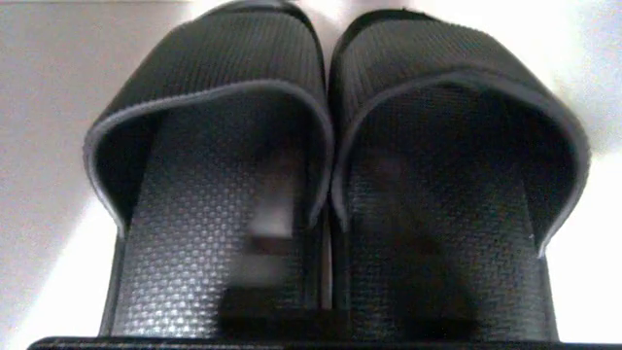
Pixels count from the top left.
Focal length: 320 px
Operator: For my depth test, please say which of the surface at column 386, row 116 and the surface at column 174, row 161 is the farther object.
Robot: surface at column 174, row 161
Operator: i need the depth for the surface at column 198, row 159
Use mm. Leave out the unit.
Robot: 135
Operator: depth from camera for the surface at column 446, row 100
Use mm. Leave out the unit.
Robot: 116
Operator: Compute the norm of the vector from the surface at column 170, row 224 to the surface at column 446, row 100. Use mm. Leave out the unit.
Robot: 115
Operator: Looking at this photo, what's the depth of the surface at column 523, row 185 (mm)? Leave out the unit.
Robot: 134
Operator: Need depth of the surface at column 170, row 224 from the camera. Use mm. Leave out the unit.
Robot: 125
